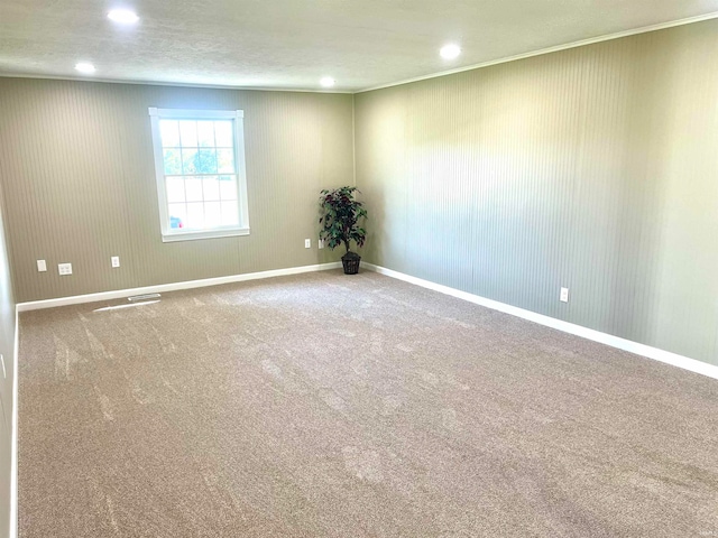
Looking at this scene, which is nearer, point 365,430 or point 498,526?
point 498,526

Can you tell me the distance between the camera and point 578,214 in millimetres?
4039

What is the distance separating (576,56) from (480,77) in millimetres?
1029

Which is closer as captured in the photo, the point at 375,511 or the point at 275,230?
the point at 375,511

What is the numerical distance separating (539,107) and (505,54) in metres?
0.53

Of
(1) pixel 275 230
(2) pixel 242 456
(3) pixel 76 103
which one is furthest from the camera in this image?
(1) pixel 275 230

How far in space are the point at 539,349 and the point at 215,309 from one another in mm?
3093

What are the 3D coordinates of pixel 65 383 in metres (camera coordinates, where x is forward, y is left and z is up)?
(3.39, 2.00, -0.78)

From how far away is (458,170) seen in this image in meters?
5.18

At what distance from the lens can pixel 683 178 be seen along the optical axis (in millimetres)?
3340

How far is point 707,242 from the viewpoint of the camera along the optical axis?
3270mm

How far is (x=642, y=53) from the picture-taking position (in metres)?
3.47

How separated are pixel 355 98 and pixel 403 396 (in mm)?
4625

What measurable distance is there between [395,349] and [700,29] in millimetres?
2952

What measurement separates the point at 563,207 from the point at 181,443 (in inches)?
133

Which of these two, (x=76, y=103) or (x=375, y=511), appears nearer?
(x=375, y=511)

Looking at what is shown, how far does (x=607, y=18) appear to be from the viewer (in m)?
3.10

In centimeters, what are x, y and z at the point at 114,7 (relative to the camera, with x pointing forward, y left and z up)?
(267, 131, 141)

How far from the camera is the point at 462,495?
2.18 metres

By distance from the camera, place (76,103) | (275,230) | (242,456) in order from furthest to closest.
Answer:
(275,230) → (76,103) → (242,456)

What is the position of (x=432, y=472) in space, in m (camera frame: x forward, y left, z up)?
(2.35, -0.35, -0.96)

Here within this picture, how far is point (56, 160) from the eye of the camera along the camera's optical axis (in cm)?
507

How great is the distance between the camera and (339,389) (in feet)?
10.6
